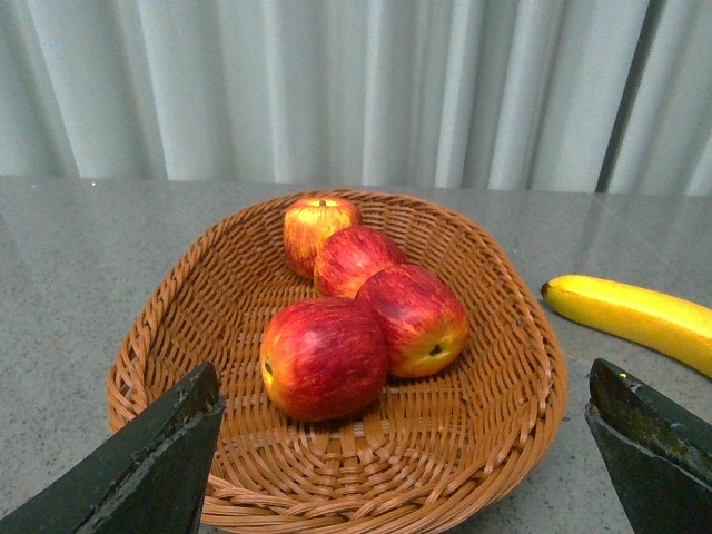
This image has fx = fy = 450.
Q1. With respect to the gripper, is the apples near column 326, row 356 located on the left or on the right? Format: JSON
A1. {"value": "left"}

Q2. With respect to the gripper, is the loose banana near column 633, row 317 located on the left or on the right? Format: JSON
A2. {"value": "right"}

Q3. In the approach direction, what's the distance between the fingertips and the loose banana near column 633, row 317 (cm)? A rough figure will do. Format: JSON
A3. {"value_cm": 19}

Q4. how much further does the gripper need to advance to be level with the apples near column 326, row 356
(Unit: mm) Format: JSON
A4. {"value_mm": 100}

